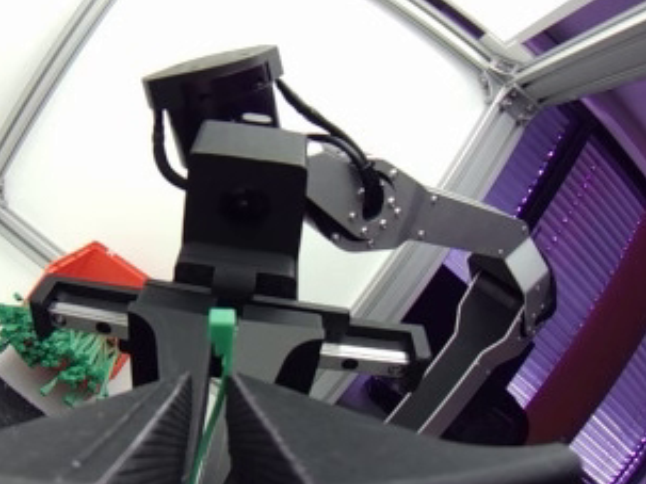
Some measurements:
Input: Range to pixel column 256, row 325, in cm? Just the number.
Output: 16.1
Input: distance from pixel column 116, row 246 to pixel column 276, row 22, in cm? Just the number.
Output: 49.4
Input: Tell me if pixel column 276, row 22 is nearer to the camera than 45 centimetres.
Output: Nope.
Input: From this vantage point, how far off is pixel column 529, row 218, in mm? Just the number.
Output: 2533
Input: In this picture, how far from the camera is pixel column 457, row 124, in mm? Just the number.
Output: 839
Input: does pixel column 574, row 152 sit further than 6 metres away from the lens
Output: Nope.
